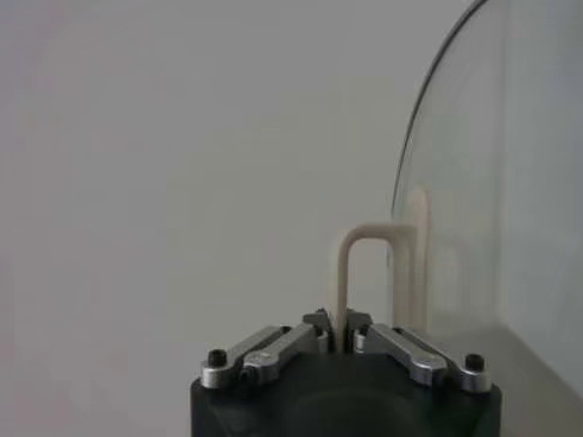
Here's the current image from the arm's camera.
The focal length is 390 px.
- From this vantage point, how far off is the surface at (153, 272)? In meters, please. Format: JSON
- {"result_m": 0.647}
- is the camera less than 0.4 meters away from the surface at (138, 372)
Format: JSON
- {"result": false}
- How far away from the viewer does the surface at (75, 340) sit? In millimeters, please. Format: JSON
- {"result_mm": 681}
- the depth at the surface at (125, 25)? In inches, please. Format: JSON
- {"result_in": 23.2}
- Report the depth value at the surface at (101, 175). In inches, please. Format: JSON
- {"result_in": 24.9}
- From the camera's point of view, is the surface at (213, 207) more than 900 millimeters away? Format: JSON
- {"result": false}
